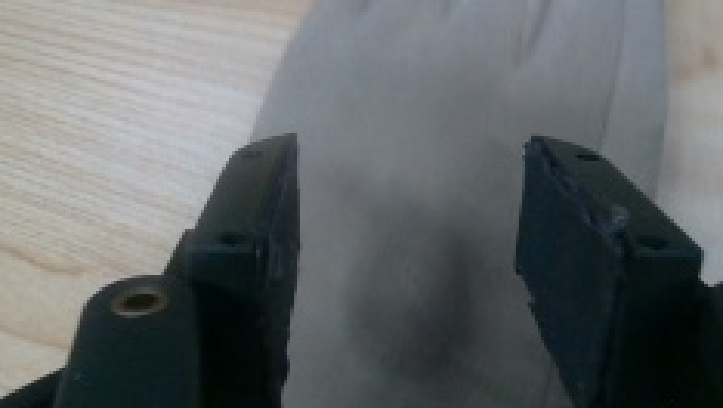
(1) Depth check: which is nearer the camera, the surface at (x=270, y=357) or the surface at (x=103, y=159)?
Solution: surface at (x=270, y=357)
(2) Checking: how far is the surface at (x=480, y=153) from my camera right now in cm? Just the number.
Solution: 14.9
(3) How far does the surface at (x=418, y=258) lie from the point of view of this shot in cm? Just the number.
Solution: 14.1
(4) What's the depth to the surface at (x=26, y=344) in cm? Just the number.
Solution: 14.3
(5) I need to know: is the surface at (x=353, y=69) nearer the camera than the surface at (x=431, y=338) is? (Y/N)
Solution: N.
